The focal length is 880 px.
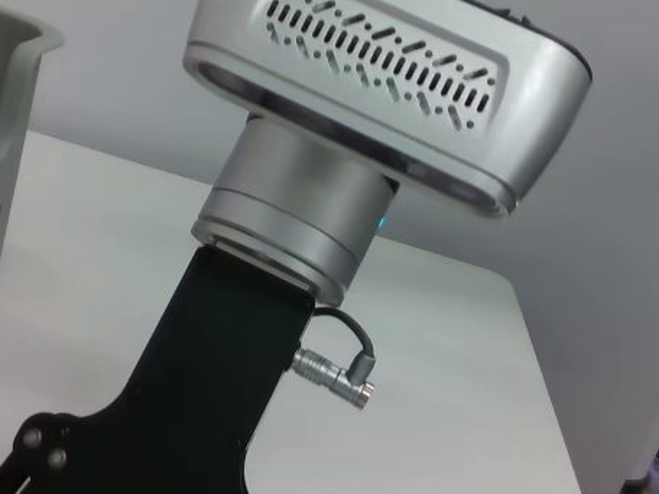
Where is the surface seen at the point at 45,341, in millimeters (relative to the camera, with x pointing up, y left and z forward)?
(-58, 173, 531)

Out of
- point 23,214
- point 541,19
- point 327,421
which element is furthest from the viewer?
point 541,19

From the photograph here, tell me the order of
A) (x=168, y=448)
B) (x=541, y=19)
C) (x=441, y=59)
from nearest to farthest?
1. (x=441, y=59)
2. (x=168, y=448)
3. (x=541, y=19)

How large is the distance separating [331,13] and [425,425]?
1.225 feet

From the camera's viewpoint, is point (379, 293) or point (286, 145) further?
point (379, 293)

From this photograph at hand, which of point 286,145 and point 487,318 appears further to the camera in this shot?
point 487,318

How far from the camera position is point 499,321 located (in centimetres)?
78.5

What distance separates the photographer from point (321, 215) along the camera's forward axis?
29.1 centimetres

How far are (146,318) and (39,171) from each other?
275 mm

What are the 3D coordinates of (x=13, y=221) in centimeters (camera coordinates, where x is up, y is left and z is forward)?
(2.0, 24.8, 68.0)

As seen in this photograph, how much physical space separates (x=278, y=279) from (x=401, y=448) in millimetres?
275

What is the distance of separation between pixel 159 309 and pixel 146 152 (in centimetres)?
36.1

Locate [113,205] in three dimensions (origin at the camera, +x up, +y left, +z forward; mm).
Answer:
(36, 191, 769)

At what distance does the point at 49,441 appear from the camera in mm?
285

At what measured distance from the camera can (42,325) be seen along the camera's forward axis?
54.7 cm

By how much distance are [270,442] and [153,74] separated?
514mm

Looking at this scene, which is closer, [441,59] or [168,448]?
[441,59]

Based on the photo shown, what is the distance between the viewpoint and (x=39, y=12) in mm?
879

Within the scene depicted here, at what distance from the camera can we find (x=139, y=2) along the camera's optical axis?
87.4cm

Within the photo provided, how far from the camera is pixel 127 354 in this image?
0.546 meters

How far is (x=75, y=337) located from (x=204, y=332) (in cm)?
28.0

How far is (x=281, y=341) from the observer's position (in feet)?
0.967

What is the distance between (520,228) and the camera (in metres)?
0.922
